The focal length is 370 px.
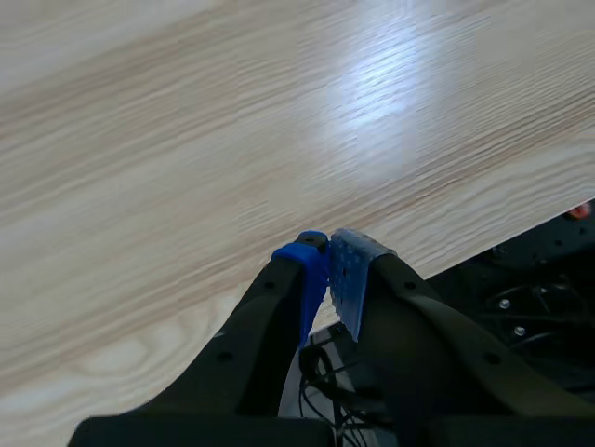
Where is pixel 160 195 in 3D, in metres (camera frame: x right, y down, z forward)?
(-0.076, -0.020, 0.200)

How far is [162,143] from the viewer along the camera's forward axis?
0.206 metres

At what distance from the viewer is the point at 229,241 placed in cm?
19.2

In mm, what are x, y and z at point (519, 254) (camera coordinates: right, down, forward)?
(240, 26, 398)

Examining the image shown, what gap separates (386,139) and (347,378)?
0.971ft

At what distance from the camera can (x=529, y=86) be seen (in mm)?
201

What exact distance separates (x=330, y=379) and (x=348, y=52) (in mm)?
340

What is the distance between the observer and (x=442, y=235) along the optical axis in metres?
0.187

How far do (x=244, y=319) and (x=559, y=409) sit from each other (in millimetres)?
56

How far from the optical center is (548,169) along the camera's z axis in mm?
190

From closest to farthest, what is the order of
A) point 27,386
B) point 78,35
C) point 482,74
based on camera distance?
point 27,386 < point 482,74 < point 78,35

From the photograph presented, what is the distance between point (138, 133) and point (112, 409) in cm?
14.6

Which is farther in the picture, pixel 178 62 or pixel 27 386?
pixel 178 62

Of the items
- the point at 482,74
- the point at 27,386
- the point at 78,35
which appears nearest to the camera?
the point at 27,386

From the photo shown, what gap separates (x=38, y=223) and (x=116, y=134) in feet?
0.214

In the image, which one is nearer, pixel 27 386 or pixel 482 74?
pixel 27 386

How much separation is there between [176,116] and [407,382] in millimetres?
187

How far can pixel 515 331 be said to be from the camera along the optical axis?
376 mm

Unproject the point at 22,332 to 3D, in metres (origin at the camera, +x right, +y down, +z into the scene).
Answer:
(-0.144, 0.053, 0.188)

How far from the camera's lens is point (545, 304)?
37.0 cm

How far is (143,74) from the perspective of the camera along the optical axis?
216 millimetres

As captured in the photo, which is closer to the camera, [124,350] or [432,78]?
[124,350]

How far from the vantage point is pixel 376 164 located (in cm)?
19.6
